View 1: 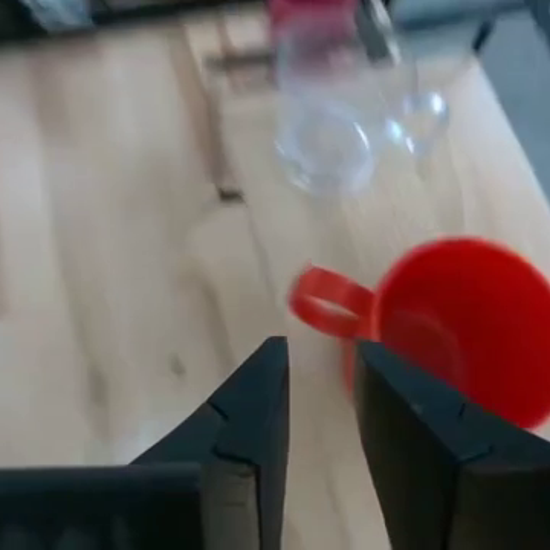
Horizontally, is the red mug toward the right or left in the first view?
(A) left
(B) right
B
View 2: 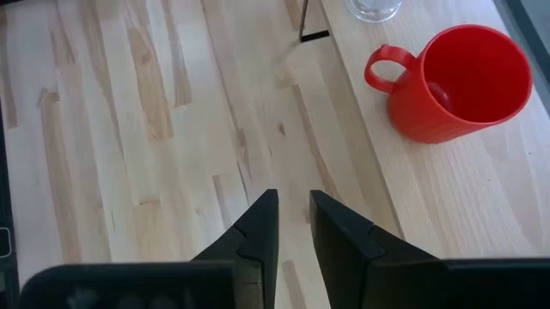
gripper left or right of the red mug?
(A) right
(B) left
B
